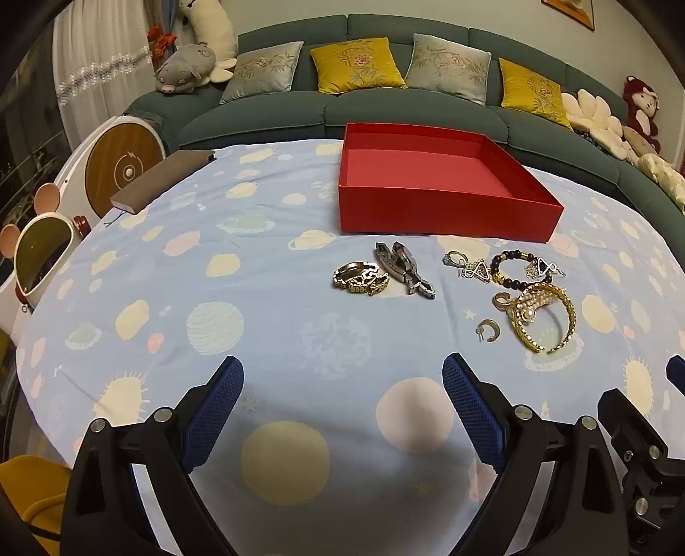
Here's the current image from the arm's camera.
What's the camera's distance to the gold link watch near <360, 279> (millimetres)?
200 mm
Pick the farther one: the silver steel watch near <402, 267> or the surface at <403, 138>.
the surface at <403, 138>
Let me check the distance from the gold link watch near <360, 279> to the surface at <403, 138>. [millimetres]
320 mm
